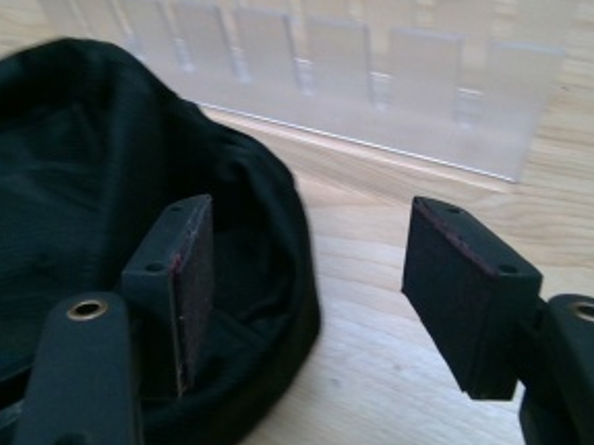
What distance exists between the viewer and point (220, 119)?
0.28m

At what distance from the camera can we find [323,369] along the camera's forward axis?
0.17 metres

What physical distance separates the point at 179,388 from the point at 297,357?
0.10 m

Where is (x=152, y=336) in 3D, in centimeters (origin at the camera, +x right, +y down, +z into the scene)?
(-2.4, 1.9, 7.4)

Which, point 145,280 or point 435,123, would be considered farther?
point 435,123

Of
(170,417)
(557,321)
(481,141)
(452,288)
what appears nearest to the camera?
(557,321)

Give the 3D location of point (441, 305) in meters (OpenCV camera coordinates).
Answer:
(0.029, 0.017, 0.092)

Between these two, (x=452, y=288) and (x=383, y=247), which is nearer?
(x=452, y=288)

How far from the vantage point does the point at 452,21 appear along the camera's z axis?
190 millimetres

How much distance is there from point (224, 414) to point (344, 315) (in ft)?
0.22

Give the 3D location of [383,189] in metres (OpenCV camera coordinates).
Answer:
(0.044, -0.017, 0.230)

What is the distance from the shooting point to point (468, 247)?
83mm

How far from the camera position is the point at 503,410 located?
0.527 ft

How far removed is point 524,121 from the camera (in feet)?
0.69

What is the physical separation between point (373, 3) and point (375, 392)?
0.529 feet

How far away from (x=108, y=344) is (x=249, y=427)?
11.6 centimetres

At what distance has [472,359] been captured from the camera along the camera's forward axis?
3.15 inches

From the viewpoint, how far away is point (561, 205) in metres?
0.21

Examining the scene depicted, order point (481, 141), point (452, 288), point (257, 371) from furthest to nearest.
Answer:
point (481, 141), point (257, 371), point (452, 288)

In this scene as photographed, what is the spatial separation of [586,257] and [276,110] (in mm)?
172

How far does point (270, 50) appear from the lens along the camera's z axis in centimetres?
23.5

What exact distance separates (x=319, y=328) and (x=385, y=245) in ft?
0.17

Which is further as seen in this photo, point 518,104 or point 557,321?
point 518,104
